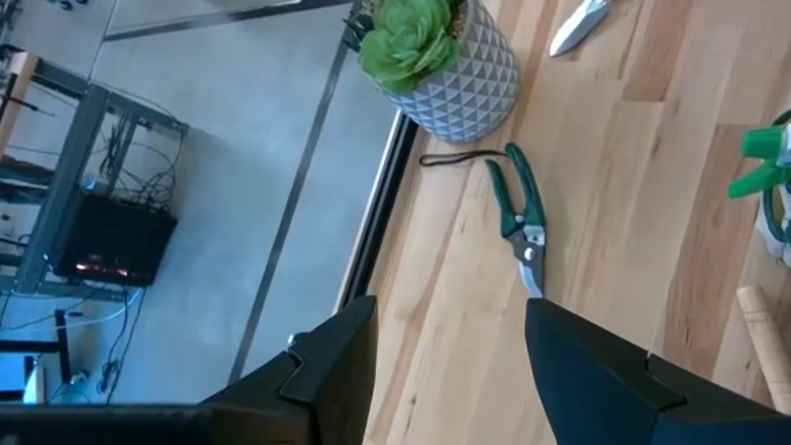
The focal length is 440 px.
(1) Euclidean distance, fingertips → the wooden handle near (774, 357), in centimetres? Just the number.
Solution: 33.2
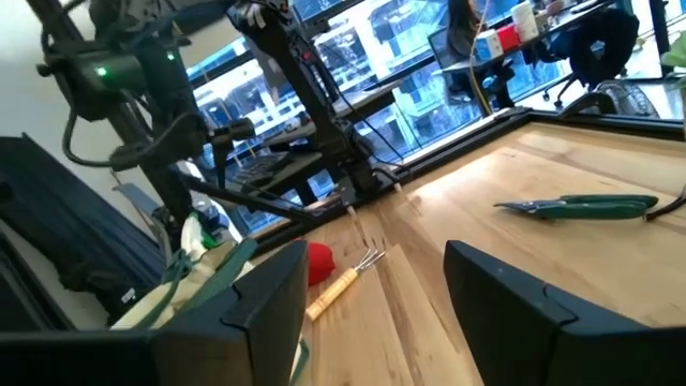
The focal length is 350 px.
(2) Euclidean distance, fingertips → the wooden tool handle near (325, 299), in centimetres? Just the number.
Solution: 36.4
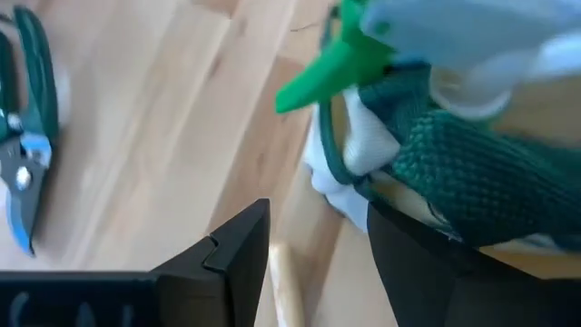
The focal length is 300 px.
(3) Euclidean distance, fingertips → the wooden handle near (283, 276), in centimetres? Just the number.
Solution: 10.4
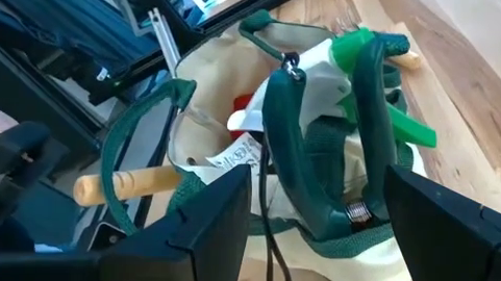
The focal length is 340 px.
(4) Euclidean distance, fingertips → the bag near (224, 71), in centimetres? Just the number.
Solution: 19.8
